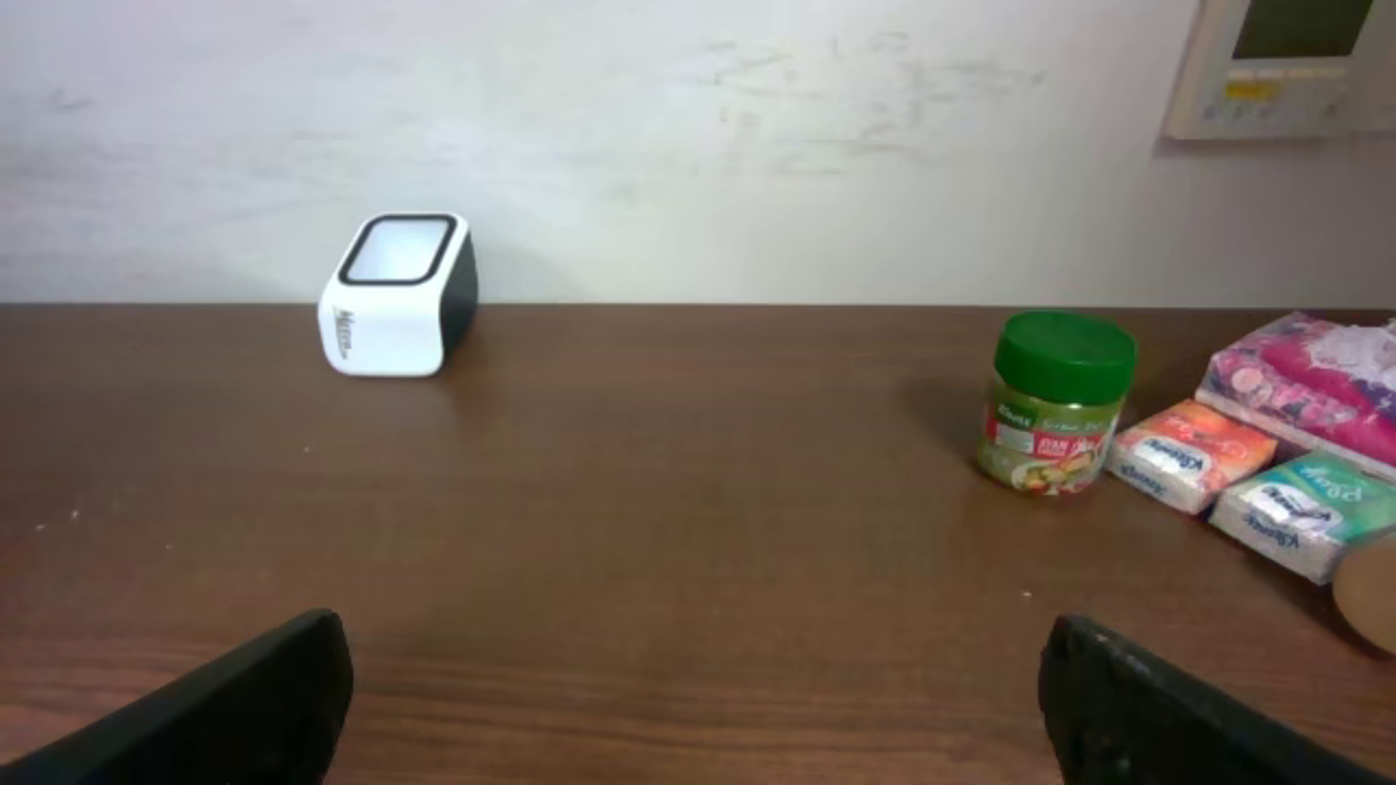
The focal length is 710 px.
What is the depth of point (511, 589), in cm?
33.2
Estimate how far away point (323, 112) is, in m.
0.562
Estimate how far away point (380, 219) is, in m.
0.558
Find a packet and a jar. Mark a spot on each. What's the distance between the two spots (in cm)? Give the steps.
Packet: pixel (1189, 450), depth: about 37.6 cm
Jar: pixel (1063, 358), depth: about 34.6 cm
Difference across the image: about 9.7 cm
Depth difference = 37.6 - 34.6 = 3.0 cm
Total distance = sqrt(difference across the image^2 + depth difference^2) = sqrt(9.7^2 + 3.0^2) = 10.2 cm
